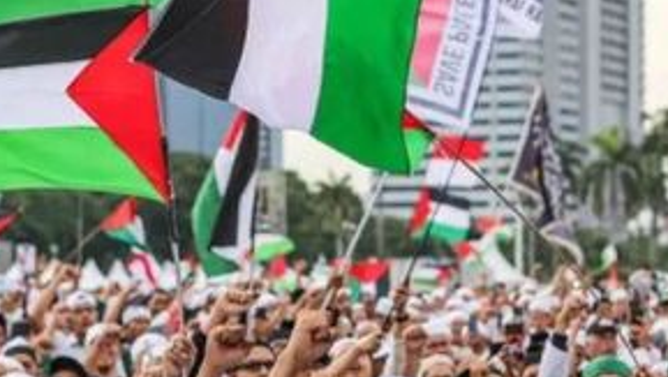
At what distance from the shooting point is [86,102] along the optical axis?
1122cm

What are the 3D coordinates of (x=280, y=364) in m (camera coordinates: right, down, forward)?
(-0.12, 0.41, 6.37)

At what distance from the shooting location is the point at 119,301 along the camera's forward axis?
1717 centimetres

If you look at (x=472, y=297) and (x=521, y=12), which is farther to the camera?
(x=472, y=297)

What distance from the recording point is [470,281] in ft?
162

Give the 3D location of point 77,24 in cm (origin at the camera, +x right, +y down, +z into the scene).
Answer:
(-104, -67, 1123)

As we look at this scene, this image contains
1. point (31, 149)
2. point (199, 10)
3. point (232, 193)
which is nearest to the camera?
point (199, 10)

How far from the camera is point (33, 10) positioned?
34.5 ft

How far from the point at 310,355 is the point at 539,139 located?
21.4m

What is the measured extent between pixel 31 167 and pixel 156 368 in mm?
2635

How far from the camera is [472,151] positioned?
70.2ft

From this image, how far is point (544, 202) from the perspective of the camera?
1010 inches

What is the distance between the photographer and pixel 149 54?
8.39m

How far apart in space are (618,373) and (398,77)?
2.54 meters

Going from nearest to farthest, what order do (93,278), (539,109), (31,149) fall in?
(31,149) < (539,109) < (93,278)

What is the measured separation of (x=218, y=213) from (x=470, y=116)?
193cm

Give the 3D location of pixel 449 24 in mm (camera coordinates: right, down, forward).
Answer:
(643, -913, 15345)

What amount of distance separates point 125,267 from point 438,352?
2547 centimetres

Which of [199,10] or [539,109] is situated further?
[539,109]

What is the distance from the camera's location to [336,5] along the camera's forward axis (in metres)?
8.83

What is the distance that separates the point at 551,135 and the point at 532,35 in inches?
398

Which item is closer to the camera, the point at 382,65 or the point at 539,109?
the point at 382,65

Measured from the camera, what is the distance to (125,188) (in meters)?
10.8
